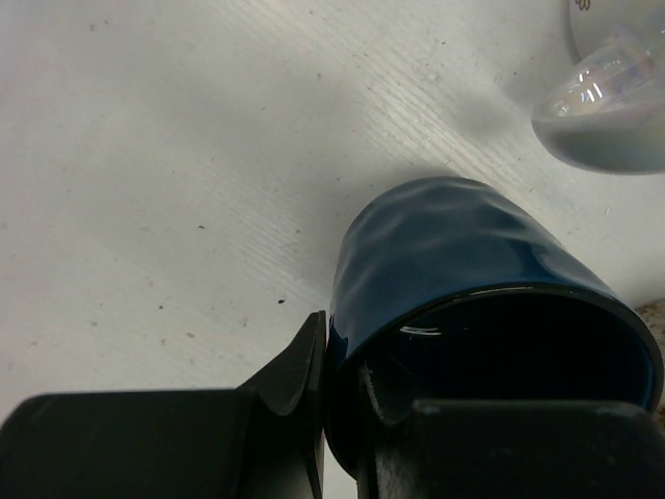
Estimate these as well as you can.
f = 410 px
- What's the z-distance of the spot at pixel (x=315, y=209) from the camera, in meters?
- approximately 0.190 m
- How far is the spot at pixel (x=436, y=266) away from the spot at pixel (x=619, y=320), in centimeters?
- approximately 5.2 cm
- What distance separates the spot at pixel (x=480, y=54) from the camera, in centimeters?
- approximately 16.8 cm
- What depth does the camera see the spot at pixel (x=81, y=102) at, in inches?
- approximately 6.8 in
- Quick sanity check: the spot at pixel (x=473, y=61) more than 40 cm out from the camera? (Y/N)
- N
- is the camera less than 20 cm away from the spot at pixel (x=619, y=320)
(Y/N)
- Y
